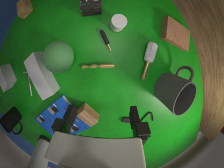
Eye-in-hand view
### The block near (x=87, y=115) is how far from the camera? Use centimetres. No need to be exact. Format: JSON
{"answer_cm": 20}

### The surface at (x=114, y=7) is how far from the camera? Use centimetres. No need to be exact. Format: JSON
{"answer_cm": 15}

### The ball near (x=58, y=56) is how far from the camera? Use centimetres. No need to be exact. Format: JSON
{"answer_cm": 12}

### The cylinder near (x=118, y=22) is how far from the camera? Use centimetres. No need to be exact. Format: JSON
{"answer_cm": 14}

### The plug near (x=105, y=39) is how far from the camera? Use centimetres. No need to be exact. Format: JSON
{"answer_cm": 17}

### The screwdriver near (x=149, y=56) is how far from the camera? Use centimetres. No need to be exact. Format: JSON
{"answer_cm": 18}

